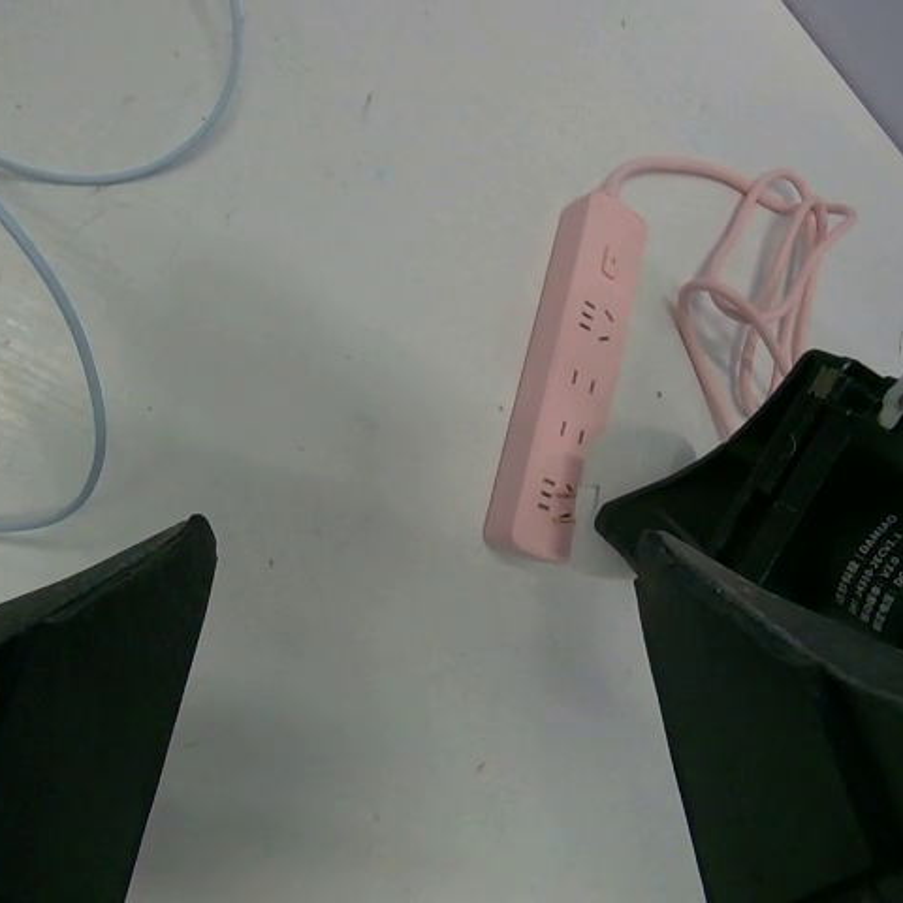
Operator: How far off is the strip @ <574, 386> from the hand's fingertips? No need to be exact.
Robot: 0.24 m.
